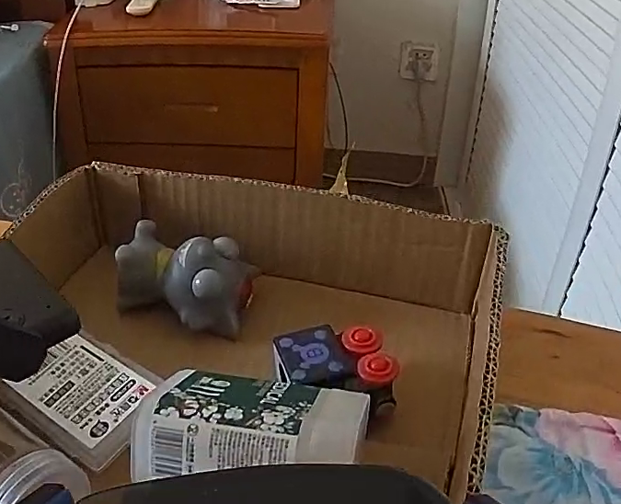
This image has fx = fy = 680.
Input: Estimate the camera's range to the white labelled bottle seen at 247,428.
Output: approx. 235 millimetres
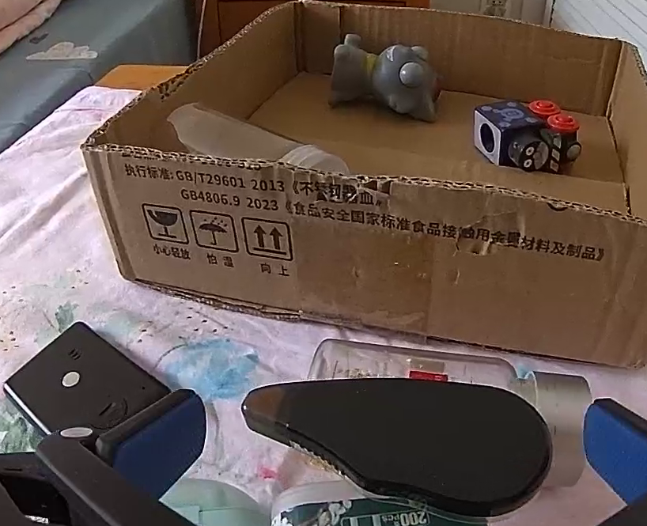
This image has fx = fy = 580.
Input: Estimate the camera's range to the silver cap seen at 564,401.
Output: approx. 173 millimetres
